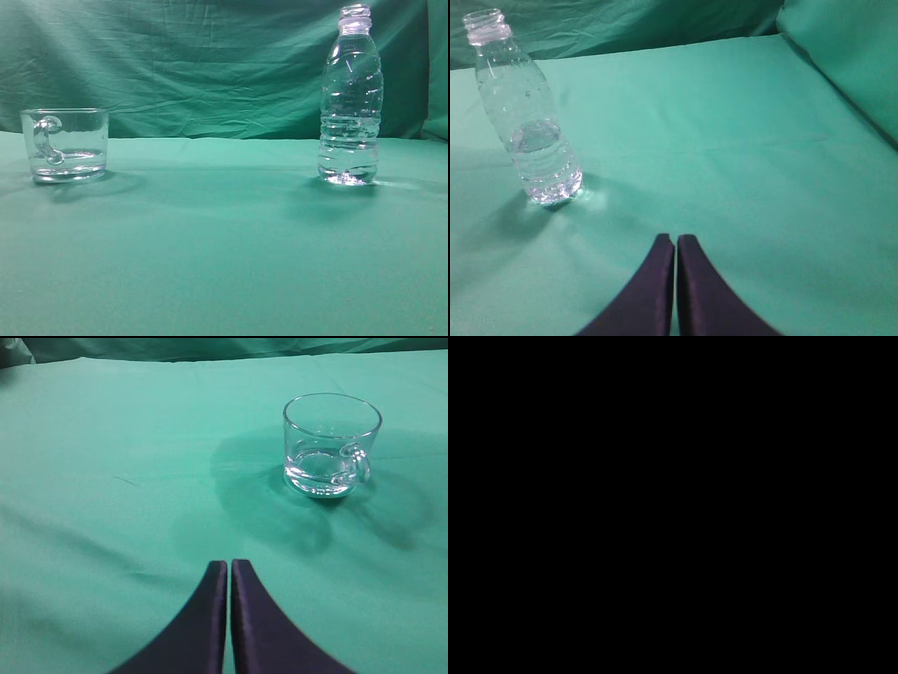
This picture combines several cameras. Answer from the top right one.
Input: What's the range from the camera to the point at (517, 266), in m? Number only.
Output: 0.286
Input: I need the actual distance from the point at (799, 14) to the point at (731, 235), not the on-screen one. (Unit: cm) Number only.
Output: 42.2
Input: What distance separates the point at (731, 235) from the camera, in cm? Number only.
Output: 28.2
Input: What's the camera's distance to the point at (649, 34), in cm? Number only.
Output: 67.6
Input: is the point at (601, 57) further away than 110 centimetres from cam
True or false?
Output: false
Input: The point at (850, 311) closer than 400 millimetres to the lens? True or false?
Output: true
